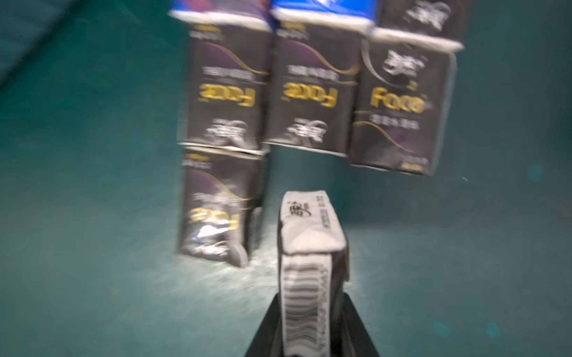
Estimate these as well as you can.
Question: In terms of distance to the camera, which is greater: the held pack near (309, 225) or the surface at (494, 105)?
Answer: The surface at (494, 105).

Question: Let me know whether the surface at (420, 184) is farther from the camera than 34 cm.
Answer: Nope.

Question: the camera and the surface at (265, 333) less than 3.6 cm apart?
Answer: Nope.

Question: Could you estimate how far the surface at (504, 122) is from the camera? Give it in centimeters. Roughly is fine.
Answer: 14 cm.

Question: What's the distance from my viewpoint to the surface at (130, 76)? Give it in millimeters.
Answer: 167 mm.

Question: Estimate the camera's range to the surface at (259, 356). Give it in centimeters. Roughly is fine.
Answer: 7 cm.

